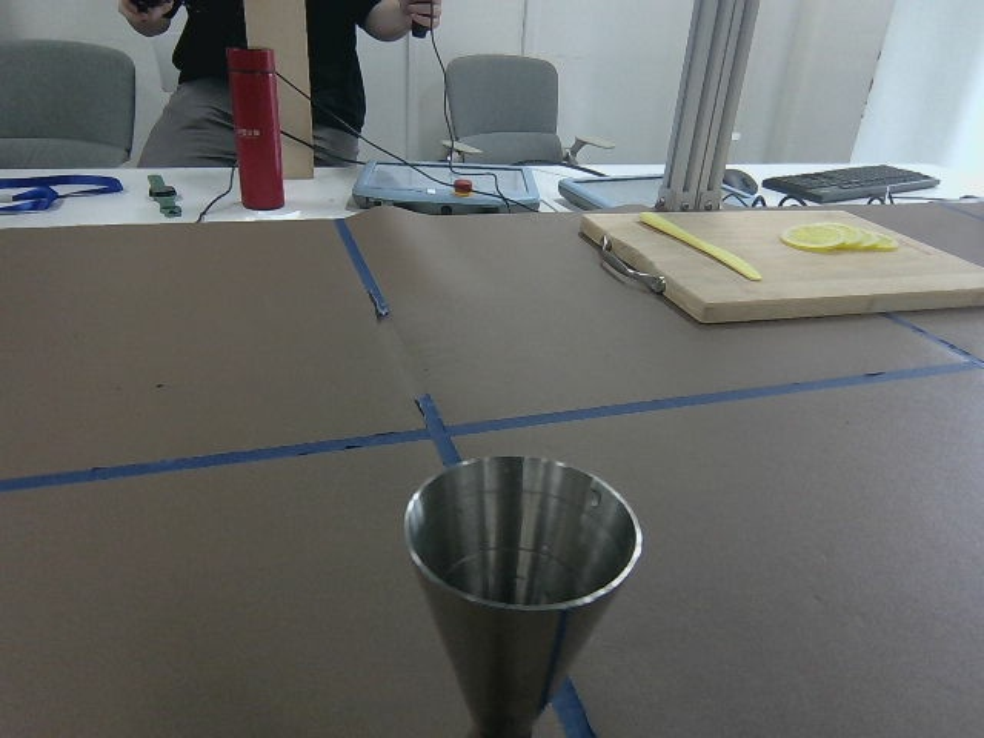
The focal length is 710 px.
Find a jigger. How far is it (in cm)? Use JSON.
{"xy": [525, 545], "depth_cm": 16.7}
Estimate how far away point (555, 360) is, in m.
0.47
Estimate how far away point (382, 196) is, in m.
1.11
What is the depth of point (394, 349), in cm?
47.3
